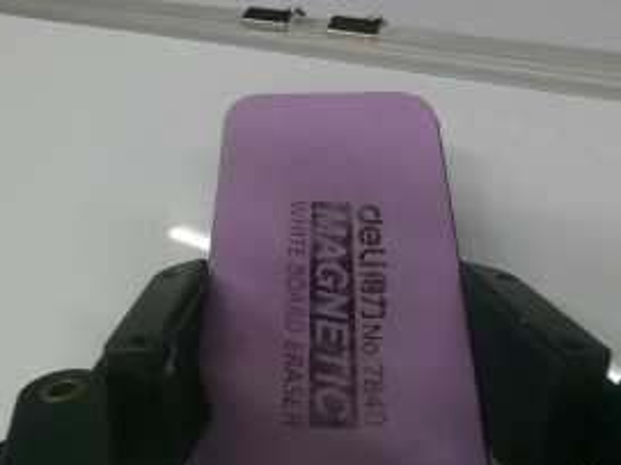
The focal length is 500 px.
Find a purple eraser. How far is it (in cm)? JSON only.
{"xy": [340, 459], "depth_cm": 7.4}
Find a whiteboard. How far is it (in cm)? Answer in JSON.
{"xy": [10, 138], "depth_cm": 18.7}
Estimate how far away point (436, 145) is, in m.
0.10
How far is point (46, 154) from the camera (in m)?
0.18
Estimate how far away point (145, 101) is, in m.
0.18
